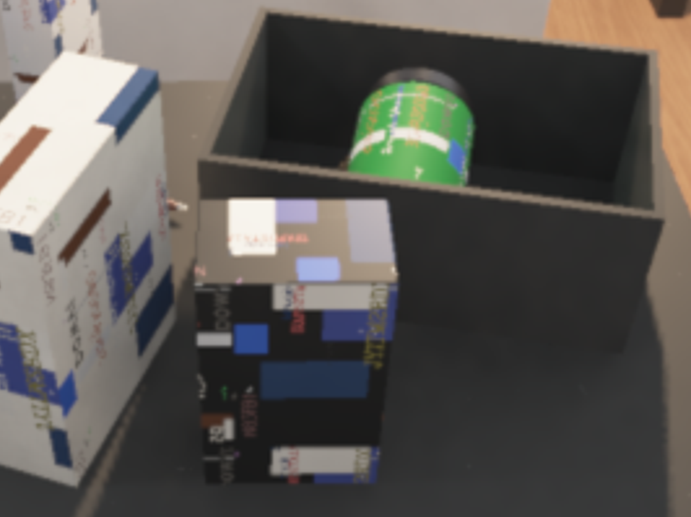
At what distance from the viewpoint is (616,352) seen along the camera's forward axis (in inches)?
32.76

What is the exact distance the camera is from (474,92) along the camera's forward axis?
37.09 inches

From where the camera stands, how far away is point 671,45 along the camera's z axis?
9.265ft

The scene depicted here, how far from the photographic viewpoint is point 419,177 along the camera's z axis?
806 mm

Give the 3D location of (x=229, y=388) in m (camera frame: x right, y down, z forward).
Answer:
(-0.066, 0.074, 0.669)

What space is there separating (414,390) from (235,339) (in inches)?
7.56

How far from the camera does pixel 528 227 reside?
2.540 ft

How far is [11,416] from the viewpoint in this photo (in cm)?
69.0

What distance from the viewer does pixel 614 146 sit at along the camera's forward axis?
0.955 metres

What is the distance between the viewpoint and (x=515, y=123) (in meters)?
0.955

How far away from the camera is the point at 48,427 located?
68.6 centimetres

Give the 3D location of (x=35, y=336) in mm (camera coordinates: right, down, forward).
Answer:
(-169, 42, 634)

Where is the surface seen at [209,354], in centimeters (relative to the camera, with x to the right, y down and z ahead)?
(-7.6, 5.3, 64.9)
